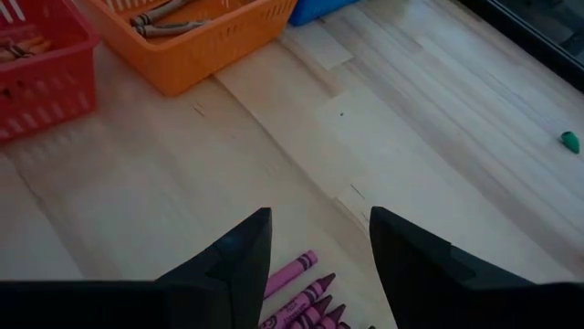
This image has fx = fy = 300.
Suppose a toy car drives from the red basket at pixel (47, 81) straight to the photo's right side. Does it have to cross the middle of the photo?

yes

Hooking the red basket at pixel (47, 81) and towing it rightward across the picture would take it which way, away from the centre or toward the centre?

toward the centre

